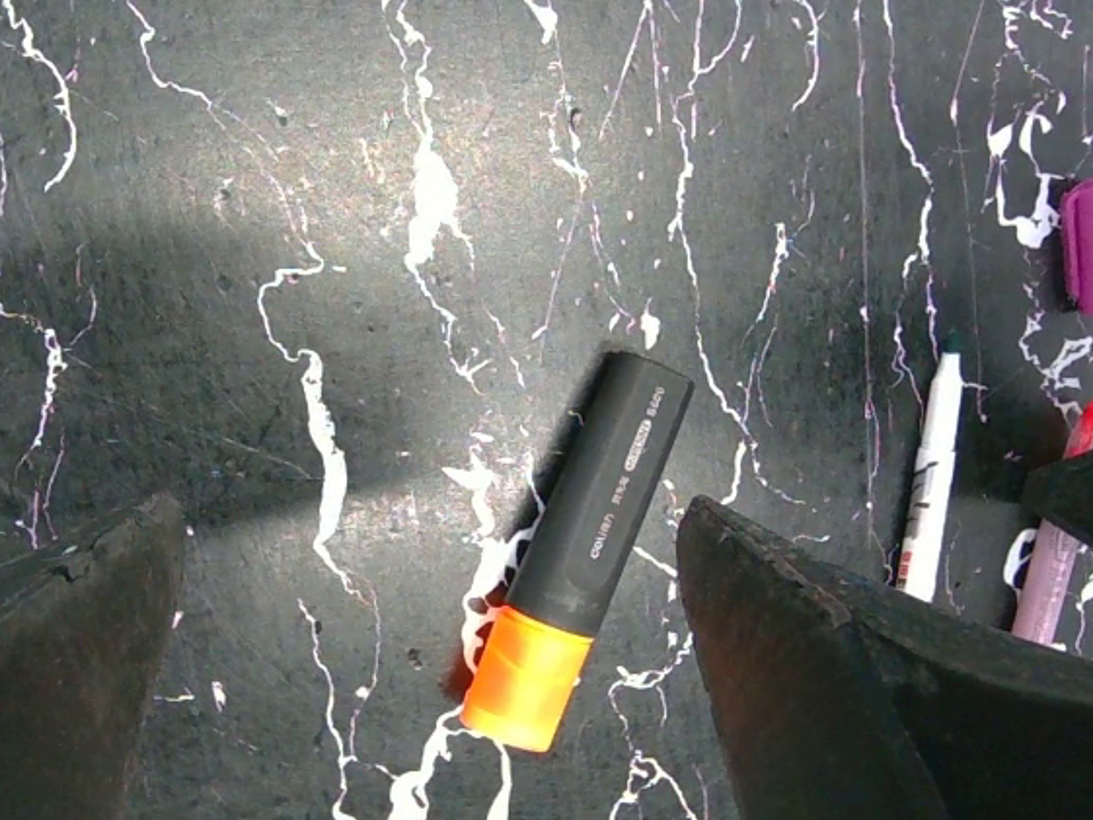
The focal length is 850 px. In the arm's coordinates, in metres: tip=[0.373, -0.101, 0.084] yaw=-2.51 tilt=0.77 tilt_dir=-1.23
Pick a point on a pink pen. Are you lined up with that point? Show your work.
Pink pen: pixel (1049, 565)
Where the gripper would land if it went straight down: (360, 442)
Gap right in the image ~ 0.227 m
Gap up in the image ~ -0.051 m
Image right, in the arm's axes = (cos(yaw), sin(yaw)) = (cos(-2.51), sin(-2.51)) = (-0.807, -0.590)
Image up, in the arm's axes = (-sin(yaw), cos(yaw)) = (0.590, -0.807)
Move = gap right * image right + gap up * image up = 0.227 * (-0.807, -0.590) + (-0.051) * (0.590, -0.807) = (-0.213, -0.093) m
New position = tip + move = (0.373, -0.101) + (-0.213, -0.093) = (0.160, -0.194) m
Distance to move = sqrt((-0.213)**2 + (-0.093)**2) = 0.232 m
Lined up (within 0.02 m)? 0.232 >= 0.02, so no
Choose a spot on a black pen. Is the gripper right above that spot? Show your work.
Black pen: pixel (606, 499)
Where the gripper would land if it went straight down: (360, 442)
Gap right in the image ~ 0.061 m
Gap up in the image ~ -0.015 m
Image right, in the arm's axes = (cos(yaw), sin(yaw)) = (cos(-2.51), sin(-2.51)) = (-0.807, -0.590)
Image up, in the arm's axes = (-sin(yaw), cos(yaw)) = (0.590, -0.807)
Move = gap right * image right + gap up * image up = 0.061 * (-0.807, -0.590) + (-0.015) * (0.590, -0.807) = (-0.058, -0.024) m
New position = tip + move = (0.373, -0.101) + (-0.058, -0.024) = (0.315, -0.125) m
Distance to move = sqrt((-0.058)**2 + (-0.024)**2) = 0.063 m
Lined up (within 0.02 m)? 0.063 >= 0.02, so no
